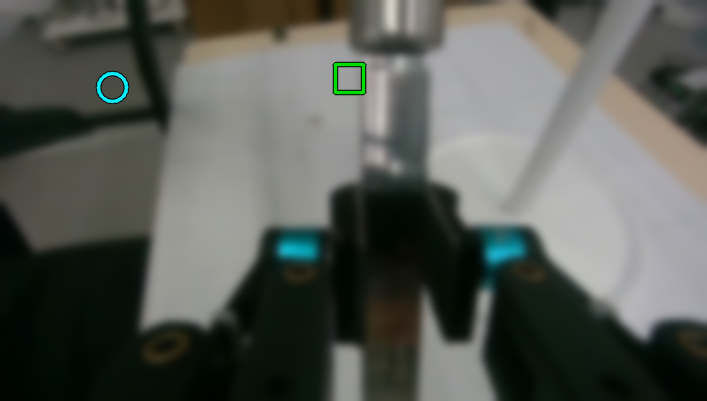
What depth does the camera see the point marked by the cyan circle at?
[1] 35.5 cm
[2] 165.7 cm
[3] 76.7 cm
[2] 165.7 cm
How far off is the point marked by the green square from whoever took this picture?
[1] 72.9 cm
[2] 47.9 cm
[2] 47.9 cm
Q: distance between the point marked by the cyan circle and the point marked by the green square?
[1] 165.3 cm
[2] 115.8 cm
[1] 165.3 cm
